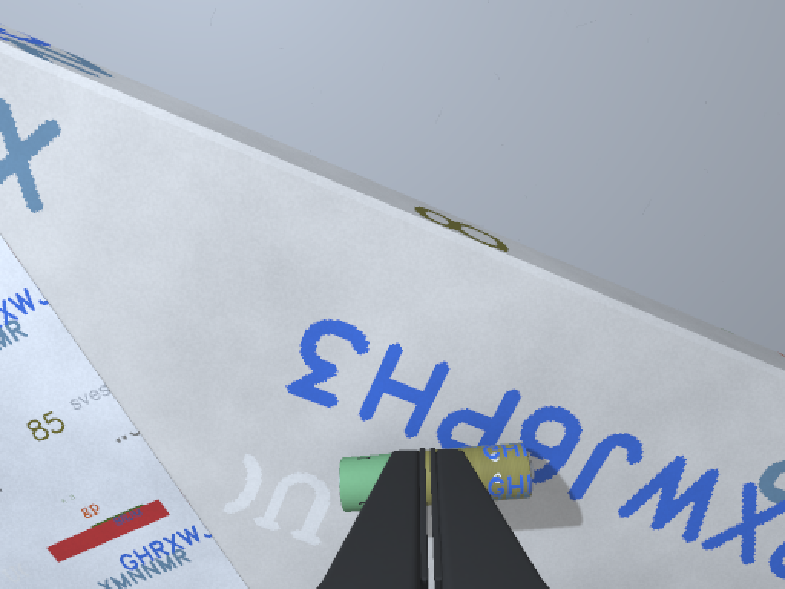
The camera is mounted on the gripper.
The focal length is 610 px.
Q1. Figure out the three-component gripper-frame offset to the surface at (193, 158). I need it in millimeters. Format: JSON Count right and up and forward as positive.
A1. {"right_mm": -56, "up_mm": 47, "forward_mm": 53}

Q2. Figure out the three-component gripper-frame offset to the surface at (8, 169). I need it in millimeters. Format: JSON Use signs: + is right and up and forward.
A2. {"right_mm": -101, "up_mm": 45, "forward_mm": 52}

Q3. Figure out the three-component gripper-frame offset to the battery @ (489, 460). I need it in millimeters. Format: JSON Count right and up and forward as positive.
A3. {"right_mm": 17, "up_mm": -29, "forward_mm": 46}

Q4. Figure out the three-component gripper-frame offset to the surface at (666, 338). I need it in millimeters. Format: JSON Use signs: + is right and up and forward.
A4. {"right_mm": 63, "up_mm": 1, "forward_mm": 57}

